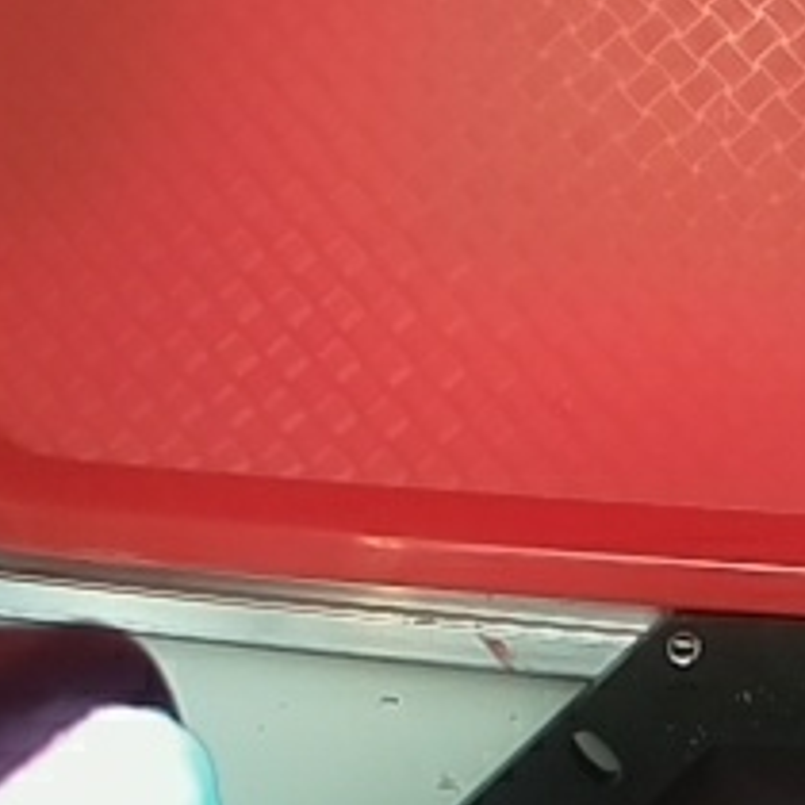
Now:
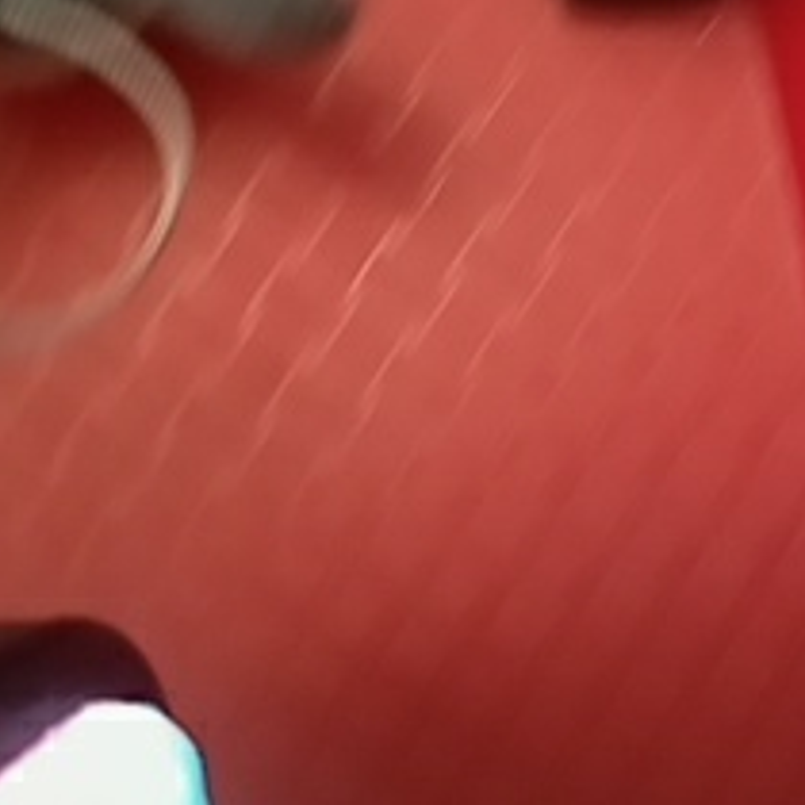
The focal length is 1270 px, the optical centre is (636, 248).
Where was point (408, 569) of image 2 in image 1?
out of view
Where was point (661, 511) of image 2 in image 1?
out of view
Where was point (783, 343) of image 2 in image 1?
out of view
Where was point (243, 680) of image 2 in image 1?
out of view
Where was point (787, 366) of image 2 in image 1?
out of view
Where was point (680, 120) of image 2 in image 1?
out of view
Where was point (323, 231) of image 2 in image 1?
out of view
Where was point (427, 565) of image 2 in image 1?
out of view
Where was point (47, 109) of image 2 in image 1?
out of view
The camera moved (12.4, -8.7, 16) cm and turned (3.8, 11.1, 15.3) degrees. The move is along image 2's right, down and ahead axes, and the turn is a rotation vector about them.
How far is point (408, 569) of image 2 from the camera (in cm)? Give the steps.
Match in image 1: out of view, so can't triangulate
Estimated depth ≈ 14.6 cm
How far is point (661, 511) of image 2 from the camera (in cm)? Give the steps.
Match in image 1: out of view, so can't triangulate
Estimated depth ≈ 15.1 cm
